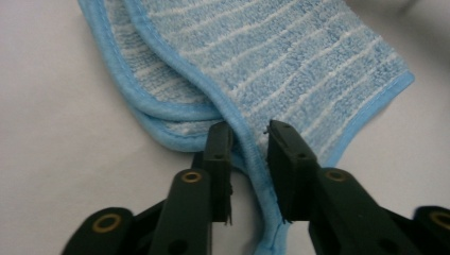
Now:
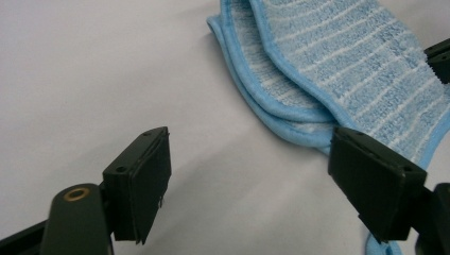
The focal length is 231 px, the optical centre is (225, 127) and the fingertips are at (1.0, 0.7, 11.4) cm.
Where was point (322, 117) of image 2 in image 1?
[204, 114]
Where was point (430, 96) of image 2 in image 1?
[345, 80]
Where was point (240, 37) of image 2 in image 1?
[110, 13]
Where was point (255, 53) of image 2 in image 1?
[131, 34]
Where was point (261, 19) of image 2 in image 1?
out of view
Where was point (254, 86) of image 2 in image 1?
[122, 77]
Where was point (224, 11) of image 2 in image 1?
out of view
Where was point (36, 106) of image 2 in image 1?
out of view
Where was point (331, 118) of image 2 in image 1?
[216, 114]
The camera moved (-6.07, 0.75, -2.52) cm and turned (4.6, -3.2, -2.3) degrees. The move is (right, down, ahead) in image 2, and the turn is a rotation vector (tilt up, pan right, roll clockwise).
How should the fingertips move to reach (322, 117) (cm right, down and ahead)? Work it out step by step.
Match in image 1: (204, 114)
Lens distortion: small
Corrected for the turn = (204, 114) rotated by (-4.6, 3.2, 2.3) degrees = (217, 132)
Disparity in x = 217 - 322 = -105 px
Pixels from centre = 217 - 225 = -8 px
Depth = (focal length * move right - pixels from centre * move ahead) / disparity = (231 * (-6.07) - (-8) * (-2.52)) / (-105) = (-1402.17 - 20.16) / (-105) = -1422.33 / (-105) = 13.5 cm
Right of the camera = (x - centre x) * depth / focal length = (322 - 225) * 13.5 / 231 = 5.7 cm
Down from the camera = (y - centre y) * depth / focal length = (117 - 127) * 13.5 / 231 = -0.6 cm
From the fingertips = (right, down, depth) - fingertips = (5.7, -0.6, 13.5) - (1.0, 0.7, 11.4) = (4.7, -1.3, 2.1) cm
Would closing now pinch that exact spot? no
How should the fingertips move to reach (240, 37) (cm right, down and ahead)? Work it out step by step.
Match in image 1: (110, 13)
Lens distortion: small
Corrected for the turn = (110, 13) rotated by (-4.6, 3.2, 2.3) degrees = (133, 34)
Disparity in x = 133 - 240 = -107 px
Pixels from centre = 133 - 225 = -92 px
Depth = (focal length * move right - pixels from centre * move ahead) / disparity = (231 * (-6.07) - (-92) * (-2.52)) / (-107) = (-1402.17 - 231.84) / (-107) = -1634.01 / (-107) = 15.3 cm
Right of the camera = (x - centre x) * depth / focal length = (240 - 225) * 15.3 / 231 = 1.0 cm
Down from the camera = (y - centre y) * depth / focal length = (37 - 127) * 15.3 / 231 = -6.0 cm
From the fingertips = (right, down, depth) - fingertips = (1.0, -6.0, 15.3) - (1.0, 0.7, 11.4) = (0.0, -6.7, 3.9) cm
Would closing now pinch that exact spot? no
